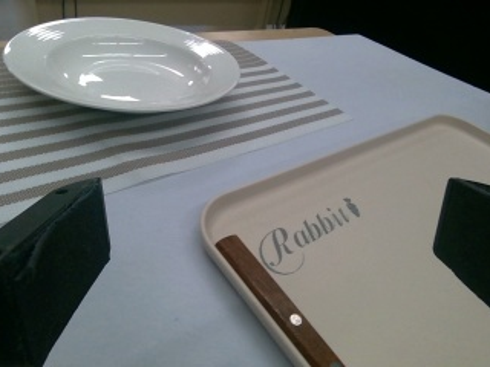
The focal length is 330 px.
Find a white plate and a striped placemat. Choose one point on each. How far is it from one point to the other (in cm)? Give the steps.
White plate: pixel (126, 64), depth ≈ 36.0 cm
Striped placemat: pixel (6, 142), depth ≈ 24.4 cm
Gap across the image ≈ 11.1 cm
Depth gap = 36.0 - 24.4 = 11.6 cm
Total distance = sqrt(gap across the image^2 + depth gap^2) = sqrt(11.1^2 + 11.6^2) = 16.1 cm
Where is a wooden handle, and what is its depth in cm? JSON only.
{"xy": [303, 337], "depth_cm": 15.8}
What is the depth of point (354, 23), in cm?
123.4
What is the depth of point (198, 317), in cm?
17.2
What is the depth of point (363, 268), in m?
0.214
